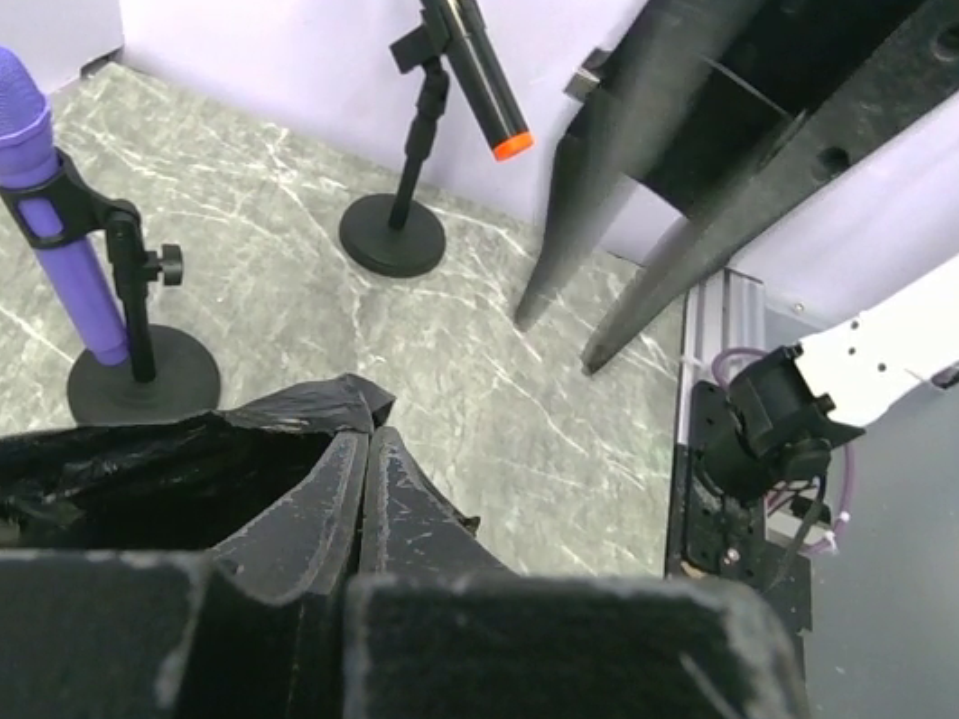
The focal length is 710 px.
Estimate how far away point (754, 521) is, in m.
0.60
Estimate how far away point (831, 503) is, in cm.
64.6
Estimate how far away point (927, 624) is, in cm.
59.0
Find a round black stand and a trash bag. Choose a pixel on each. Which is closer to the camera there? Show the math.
Round black stand: at (105, 396), depth ≈ 53.8 cm
Trash bag: at (177, 486), depth ≈ 13.7 cm
Depths: 13.7 < 53.8
Answer: trash bag
